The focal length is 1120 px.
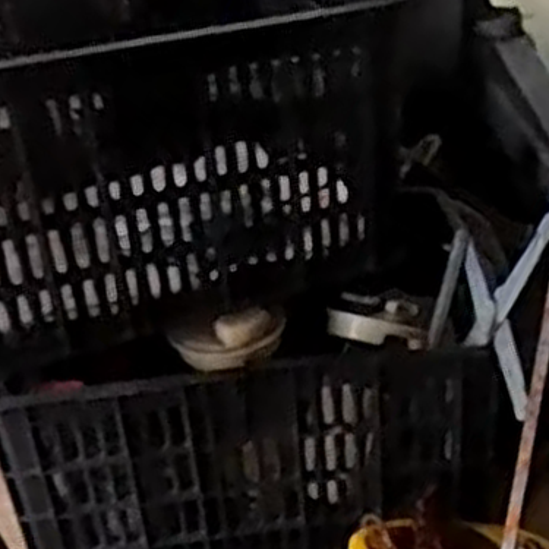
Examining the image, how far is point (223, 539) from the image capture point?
3.756 ft

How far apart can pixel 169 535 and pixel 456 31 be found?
1.112 metres

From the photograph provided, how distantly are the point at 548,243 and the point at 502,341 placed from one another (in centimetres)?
11.7

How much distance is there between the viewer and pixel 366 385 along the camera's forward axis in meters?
1.076

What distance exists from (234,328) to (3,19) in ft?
1.405

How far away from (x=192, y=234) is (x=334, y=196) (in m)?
0.147

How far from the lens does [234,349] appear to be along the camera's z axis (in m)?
1.139

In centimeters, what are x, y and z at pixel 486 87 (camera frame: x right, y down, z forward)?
(37.1, -32.7, 194.5)

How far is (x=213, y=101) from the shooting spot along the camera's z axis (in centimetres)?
103.5

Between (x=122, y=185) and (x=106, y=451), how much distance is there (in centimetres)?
25.1

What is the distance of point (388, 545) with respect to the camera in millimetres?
1054

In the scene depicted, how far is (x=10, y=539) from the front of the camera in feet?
3.882

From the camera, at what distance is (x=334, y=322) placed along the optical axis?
1201 millimetres

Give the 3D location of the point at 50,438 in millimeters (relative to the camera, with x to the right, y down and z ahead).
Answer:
(-206, 153, 1056)

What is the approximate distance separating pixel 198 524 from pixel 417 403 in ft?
0.847

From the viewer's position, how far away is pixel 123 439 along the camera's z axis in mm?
1060

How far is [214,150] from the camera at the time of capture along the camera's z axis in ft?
3.448

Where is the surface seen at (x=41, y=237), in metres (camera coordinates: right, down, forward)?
(-0.204, -0.031, 1.024)
